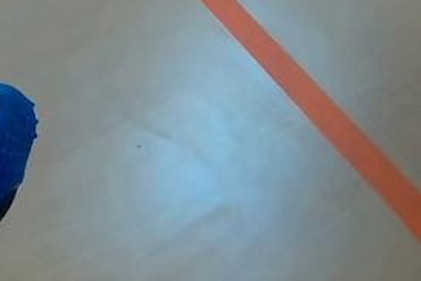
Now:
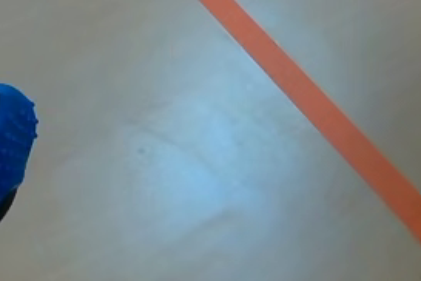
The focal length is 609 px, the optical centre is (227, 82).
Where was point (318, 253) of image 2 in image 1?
[315, 249]
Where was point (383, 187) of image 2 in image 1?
[380, 183]
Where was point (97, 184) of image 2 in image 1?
[95, 180]
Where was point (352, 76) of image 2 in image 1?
[350, 72]
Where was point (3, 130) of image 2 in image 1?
on the gripper
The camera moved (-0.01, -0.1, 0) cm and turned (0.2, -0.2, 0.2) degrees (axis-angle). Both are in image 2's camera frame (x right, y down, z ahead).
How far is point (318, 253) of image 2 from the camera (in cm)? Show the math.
Same point in image 1: (315, 249)
Lens distortion: small
With the camera's turn undone = (315, 249) rotated by (-0.2, 0.2, -0.2) degrees = (318, 251)
Parallax in y = 251 - 253 = -2 px, too small to triangulate
Depth: about 30.0 cm
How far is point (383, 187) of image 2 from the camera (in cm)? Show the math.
Same point in image 1: (380, 183)
Lens distortion: small
With the camera's turn undone = (380, 183) rotated by (-0.2, 0.2, -0.2) degrees = (383, 185)
Parallax in y = 185 - 187 = -2 px, too small to triangulate
Depth: about 32.2 cm
